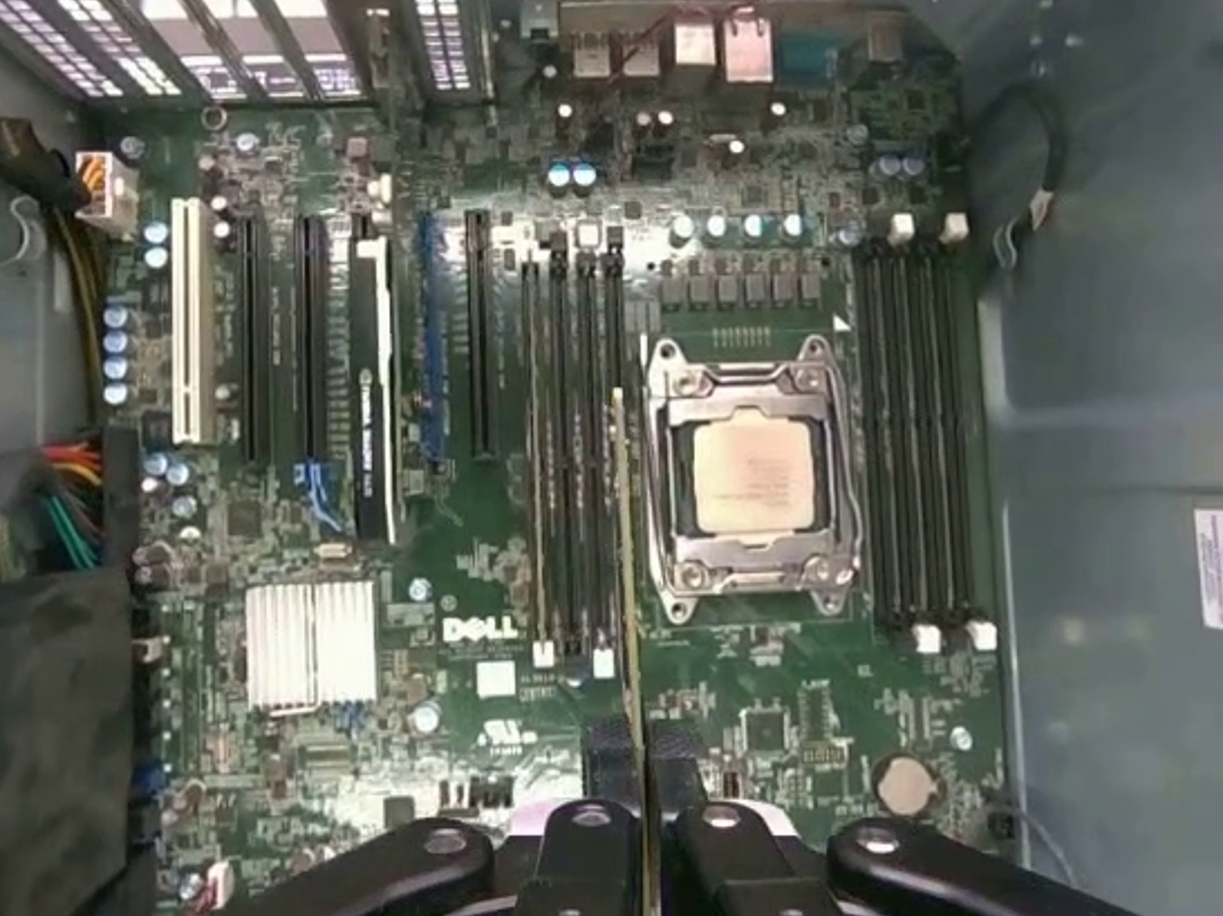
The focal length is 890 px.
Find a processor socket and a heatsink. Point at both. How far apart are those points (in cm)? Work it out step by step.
Processor socket: at (753, 511), depth ≈ 31.9 cm
Heatsink: at (310, 634), depth ≈ 30.7 cm
Offset in the image plane ≈ 16.1 cm
Depth offset = 31.9 − 30.7 = 1.2 cm
Distance = √(offset in the image plane² + depth offset²) = √(16.1² + 1.2²) = 16.1 cm
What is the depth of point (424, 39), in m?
0.28
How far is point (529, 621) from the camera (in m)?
0.32
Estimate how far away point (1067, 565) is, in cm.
28.8
